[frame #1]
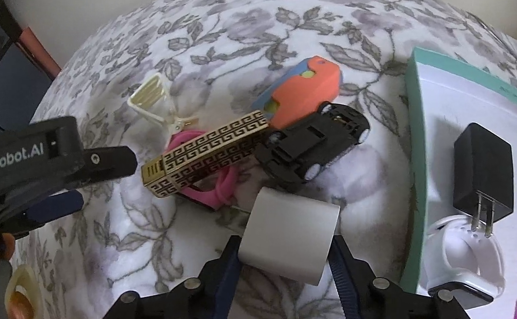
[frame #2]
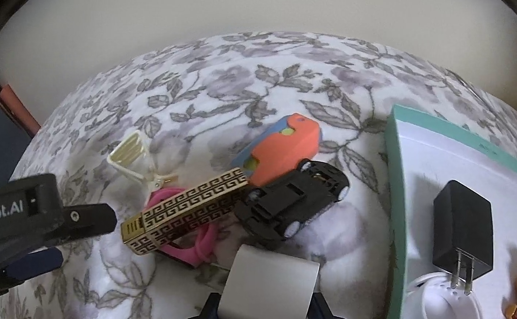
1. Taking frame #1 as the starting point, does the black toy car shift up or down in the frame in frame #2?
Down
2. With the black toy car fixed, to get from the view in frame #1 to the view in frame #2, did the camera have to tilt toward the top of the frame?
Yes
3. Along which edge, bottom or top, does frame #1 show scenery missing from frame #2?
Bottom
